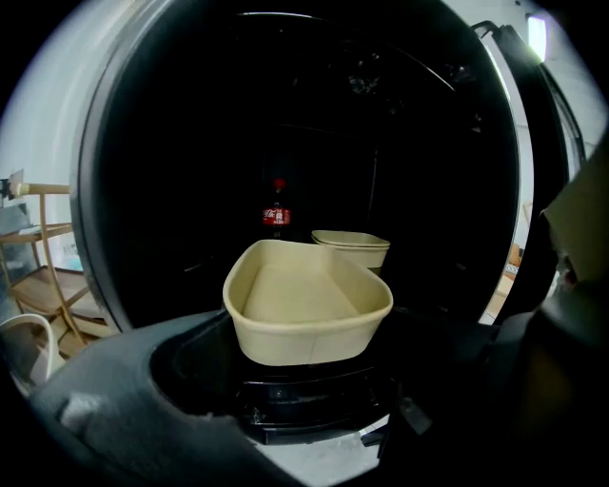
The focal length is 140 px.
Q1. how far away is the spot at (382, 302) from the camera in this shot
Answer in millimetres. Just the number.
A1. 104

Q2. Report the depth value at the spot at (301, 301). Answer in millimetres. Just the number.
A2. 141

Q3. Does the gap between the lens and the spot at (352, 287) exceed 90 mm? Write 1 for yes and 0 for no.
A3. 1

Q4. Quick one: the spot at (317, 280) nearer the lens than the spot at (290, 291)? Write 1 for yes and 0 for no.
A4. 0

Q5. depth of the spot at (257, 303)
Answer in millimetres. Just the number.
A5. 131

